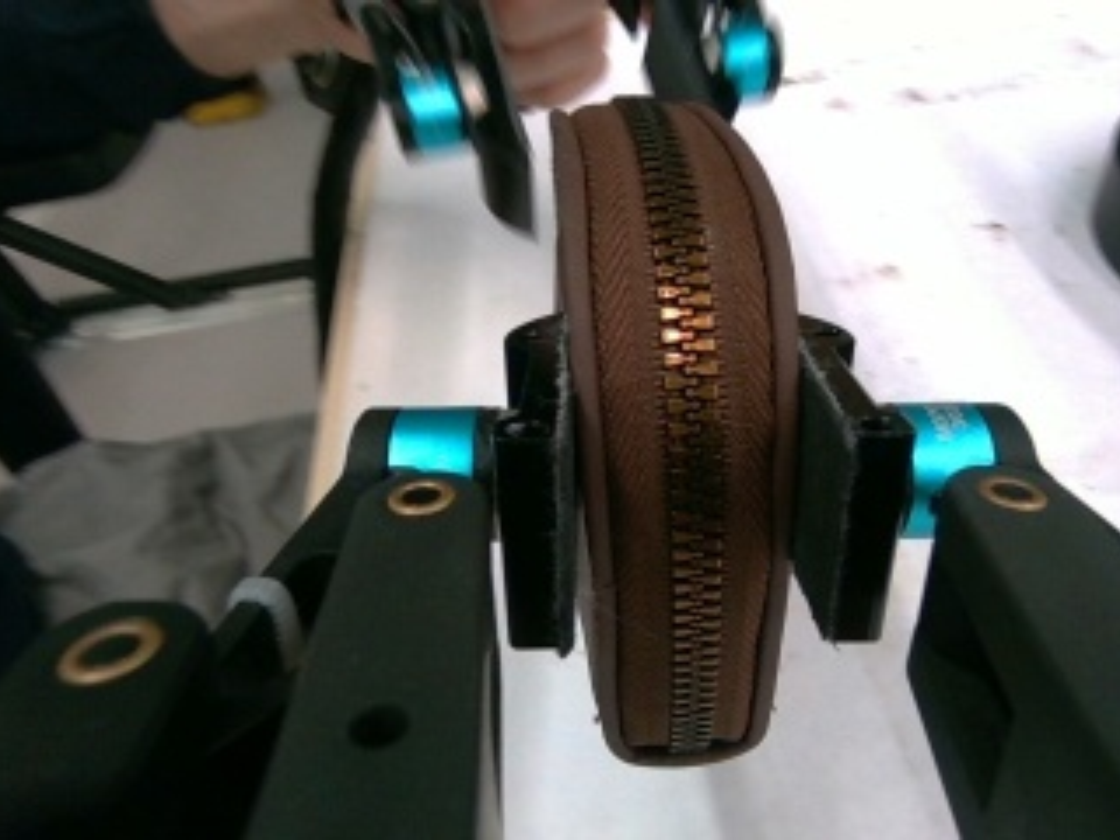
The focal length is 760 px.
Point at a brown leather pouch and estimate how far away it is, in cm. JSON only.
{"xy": [670, 250], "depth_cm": 9.5}
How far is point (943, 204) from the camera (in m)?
0.31
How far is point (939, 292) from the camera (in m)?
0.27
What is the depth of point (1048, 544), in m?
0.07
